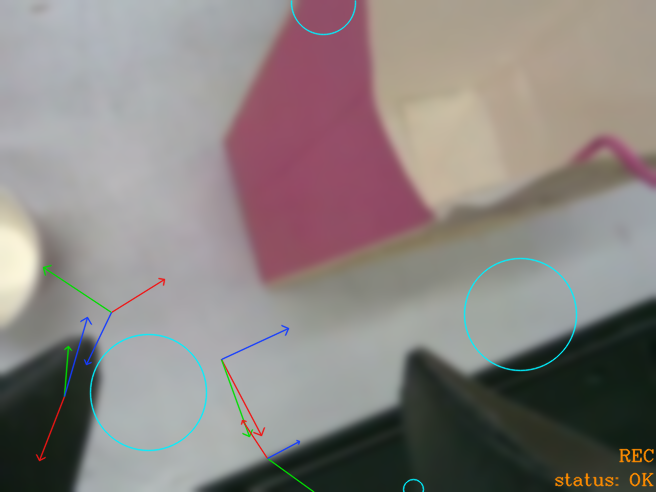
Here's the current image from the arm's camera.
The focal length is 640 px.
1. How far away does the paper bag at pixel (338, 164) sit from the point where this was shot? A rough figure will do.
0.25 m.
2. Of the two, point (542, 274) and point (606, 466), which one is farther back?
Point (542, 274).
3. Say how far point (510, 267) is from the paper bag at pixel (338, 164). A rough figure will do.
0.29 m.
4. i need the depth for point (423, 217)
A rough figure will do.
0.19 m.
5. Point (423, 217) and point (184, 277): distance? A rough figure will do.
0.27 m.
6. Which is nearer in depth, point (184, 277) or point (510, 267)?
Point (184, 277).
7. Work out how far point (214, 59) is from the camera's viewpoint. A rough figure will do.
0.45 m.
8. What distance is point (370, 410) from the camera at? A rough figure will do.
0.46 m.
